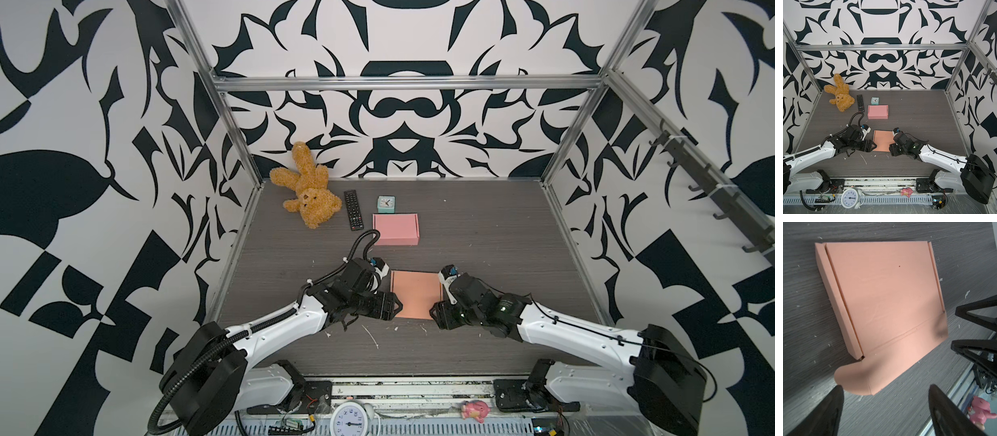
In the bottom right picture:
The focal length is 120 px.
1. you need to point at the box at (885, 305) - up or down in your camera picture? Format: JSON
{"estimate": "up"}
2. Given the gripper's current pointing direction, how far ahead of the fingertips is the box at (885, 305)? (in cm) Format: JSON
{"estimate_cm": 6.3}
